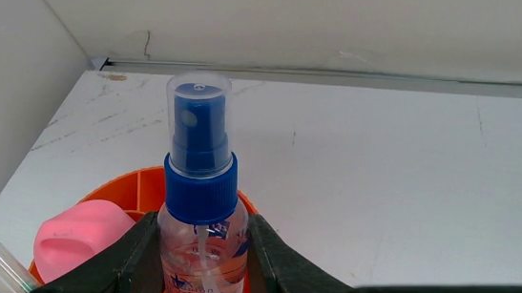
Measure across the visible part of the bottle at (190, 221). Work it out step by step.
Physical span ≈ 3.0 cm
Edges: (158, 221), (247, 221)
Apparent span = 247 − 158 = 89 px
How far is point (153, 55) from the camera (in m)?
0.47
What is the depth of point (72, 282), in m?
0.08
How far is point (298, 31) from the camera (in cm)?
36.2
